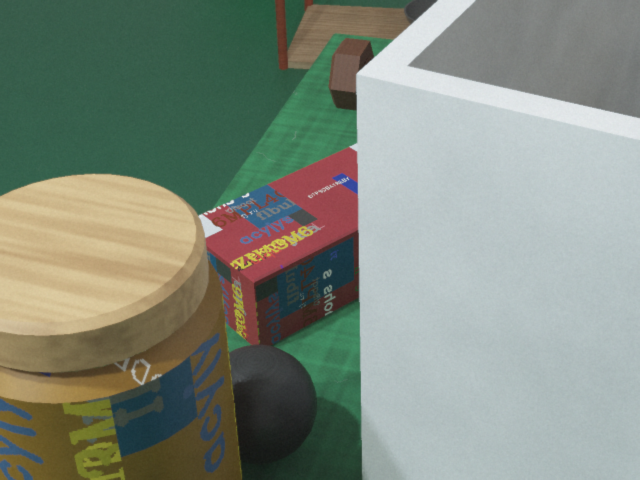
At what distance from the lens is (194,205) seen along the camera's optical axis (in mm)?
1593

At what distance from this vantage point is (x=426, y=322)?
0.28m

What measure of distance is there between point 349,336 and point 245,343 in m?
0.04

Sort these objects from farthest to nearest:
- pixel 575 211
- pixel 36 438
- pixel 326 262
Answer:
1. pixel 326 262
2. pixel 36 438
3. pixel 575 211

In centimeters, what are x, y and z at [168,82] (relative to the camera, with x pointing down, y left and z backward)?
(-26.4, 25.3, -189.3)

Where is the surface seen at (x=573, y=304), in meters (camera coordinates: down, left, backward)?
(0.015, -0.057, -0.255)

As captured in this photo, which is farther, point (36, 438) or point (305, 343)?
point (305, 343)

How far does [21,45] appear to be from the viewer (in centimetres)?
202.5

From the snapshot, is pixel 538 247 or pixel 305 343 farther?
pixel 305 343

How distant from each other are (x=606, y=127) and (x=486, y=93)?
1.07 inches

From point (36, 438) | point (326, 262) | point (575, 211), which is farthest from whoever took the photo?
point (326, 262)

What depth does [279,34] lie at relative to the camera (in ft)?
6.17

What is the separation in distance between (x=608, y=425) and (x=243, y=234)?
0.650 ft

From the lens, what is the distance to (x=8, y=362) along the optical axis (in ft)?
0.85

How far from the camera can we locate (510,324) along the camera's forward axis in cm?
26.7

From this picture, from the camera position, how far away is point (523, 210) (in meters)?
0.25

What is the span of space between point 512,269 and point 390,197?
3.3cm

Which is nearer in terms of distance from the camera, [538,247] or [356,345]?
[538,247]

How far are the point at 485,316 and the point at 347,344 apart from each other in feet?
0.55

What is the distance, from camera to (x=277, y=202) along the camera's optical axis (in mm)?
452

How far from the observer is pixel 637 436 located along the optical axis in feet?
0.87

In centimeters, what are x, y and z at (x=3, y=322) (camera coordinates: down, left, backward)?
(1.8, 7.1, -25.3)
